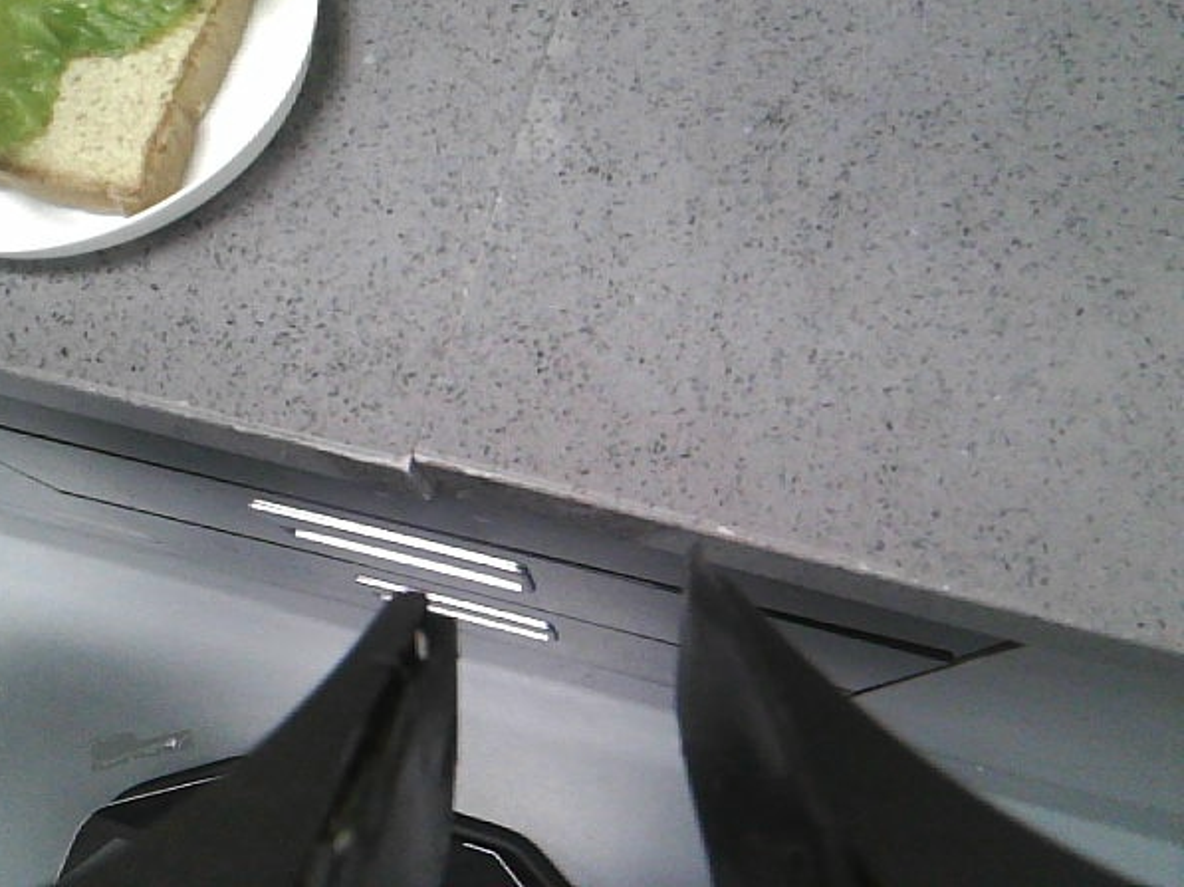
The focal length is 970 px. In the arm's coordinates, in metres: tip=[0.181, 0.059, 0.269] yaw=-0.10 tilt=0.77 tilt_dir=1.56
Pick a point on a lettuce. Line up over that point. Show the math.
Lettuce: pixel (8, 4)
Going straight down, the gripper lands at: (650, 798)
Error right in the image ≈ -0.187 m
Error up in the image ≈ 0.229 m
Image right, in the arm's axes = (cos(yaw), sin(yaw)) = (cos(-0.10), sin(-0.10)) = (0.995, -0.100)
Image up, in the arm's axes = (-sin(yaw), cos(yaw)) = (0.100, 0.995)
Move = error right × image right + error up × image up = -0.187 × (0.995, -0.100) + 0.229 × (0.100, 0.995) = (-0.163, 0.247) m
Goal = tip + move = (0.181, 0.059) + (-0.163, 0.247) = (0.018, 0.306) m
Distance to move = √((-0.163)² + 0.247²) = 0.296 m
Lined up before moving (within 0.02 m)? 0.296 ≥ 0.02, so no
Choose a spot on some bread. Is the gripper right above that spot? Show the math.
Bread: pixel (116, 143)
Going straight down, the gripper lands at: (650, 798)
Error right in the image ≈ -0.152 m
Error up in the image ≈ 0.185 m
Image right, in the arm's axes = (cos(yaw), sin(yaw)) = (cos(-0.10), sin(-0.10)) = (0.995, -0.100)
Image up, in the arm's axes = (-sin(yaw), cos(yaw)) = (0.100, 0.995)
Move = error right × image right + error up × image up = -0.152 × (0.995, -0.100) + 0.185 × (0.100, 0.995) = (-0.133, 0.199) m
Goal = tip + move = (0.181, 0.059) + (-0.133, 0.199) = (0.048, 0.258) m
Distance to move = √((-0.133)² + 0.199²) = 0.239 m
Lined up (within 0.02 m)? 0.239 ≥ 0.02, so no
